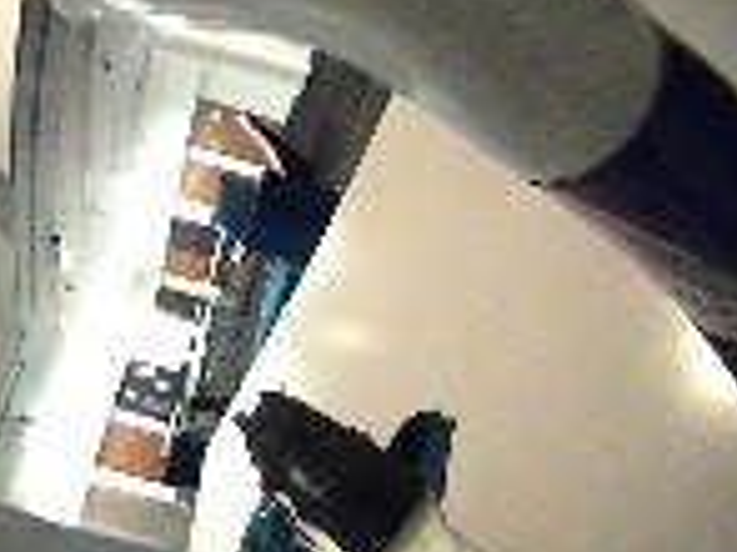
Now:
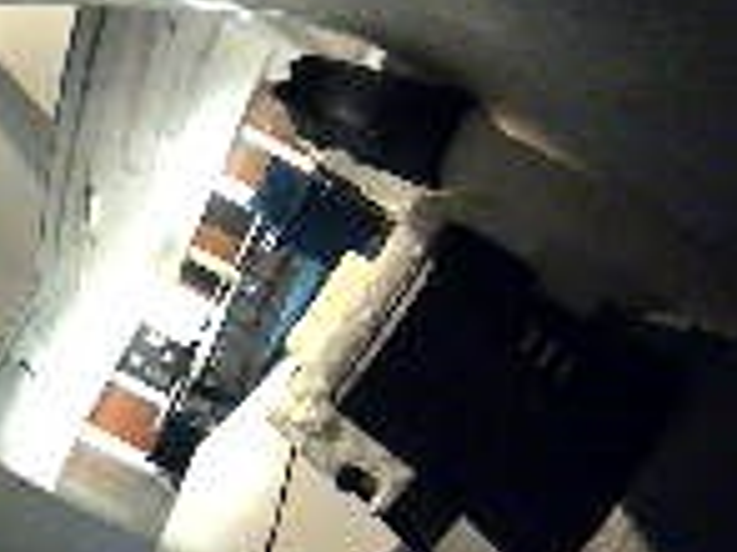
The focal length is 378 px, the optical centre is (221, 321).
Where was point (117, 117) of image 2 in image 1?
[70, 162]
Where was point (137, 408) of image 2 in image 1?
[142, 441]
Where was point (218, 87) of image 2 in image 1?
[160, 116]
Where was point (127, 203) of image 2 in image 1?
[93, 243]
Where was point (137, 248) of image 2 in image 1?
[111, 285]
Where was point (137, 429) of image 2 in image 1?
[146, 460]
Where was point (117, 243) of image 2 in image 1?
[91, 284]
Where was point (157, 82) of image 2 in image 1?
[102, 122]
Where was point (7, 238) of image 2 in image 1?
out of view
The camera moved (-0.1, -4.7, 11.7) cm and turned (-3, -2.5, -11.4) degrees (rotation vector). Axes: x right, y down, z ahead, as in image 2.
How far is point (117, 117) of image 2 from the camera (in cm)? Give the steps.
Same point in image 1: (70, 162)
Lens distortion: too large to triangulate
Depth by eye ≈ 428.2 cm
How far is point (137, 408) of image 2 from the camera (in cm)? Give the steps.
Same point in image 1: (142, 441)
Lens distortion: small
With the camera's turn undone = (142, 441) rotated by (3, 2.5, 11.4) degrees = (140, 403)
Parallax in y = 403 - 408 = -5 px, too small to triangulate
Depth by eye ≈ 568.3 cm
